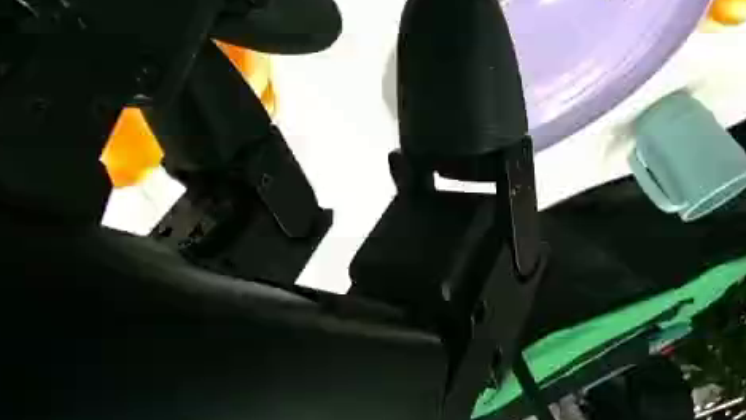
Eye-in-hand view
the teal mug width across: 12 cm
greater camera distance (the teal mug, the lavender plate): The teal mug
